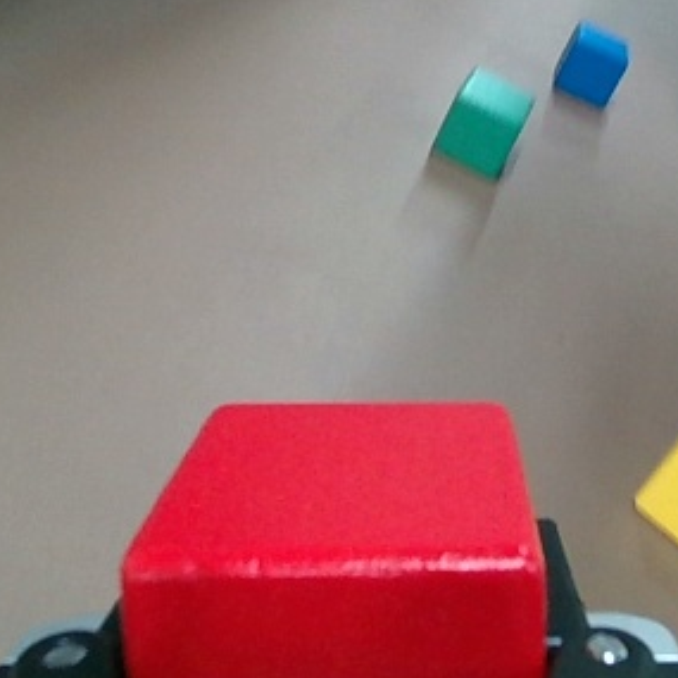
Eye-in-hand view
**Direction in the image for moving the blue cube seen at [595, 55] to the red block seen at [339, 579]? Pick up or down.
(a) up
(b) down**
(b) down

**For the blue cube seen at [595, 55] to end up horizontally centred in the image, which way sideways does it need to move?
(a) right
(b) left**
(b) left

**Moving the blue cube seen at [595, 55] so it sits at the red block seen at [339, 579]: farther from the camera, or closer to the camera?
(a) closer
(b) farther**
(a) closer

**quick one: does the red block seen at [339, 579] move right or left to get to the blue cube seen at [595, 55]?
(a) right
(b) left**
(a) right

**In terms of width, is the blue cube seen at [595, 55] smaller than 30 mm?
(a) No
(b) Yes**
(a) No

